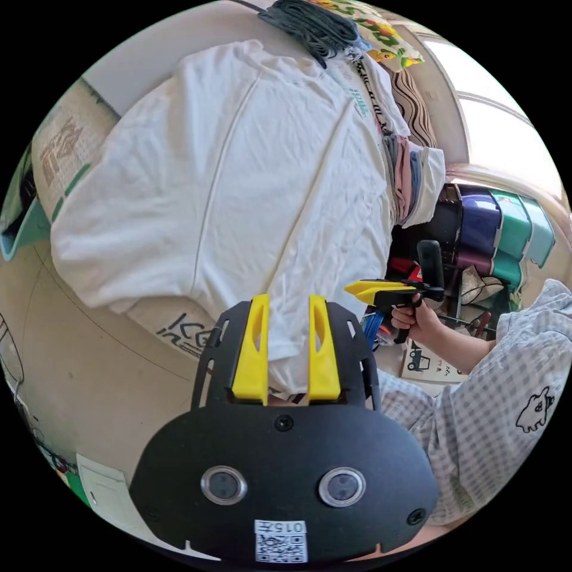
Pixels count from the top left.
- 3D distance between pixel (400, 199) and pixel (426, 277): 22 inches.
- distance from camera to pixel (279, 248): 9 inches.
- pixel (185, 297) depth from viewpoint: 7 inches.
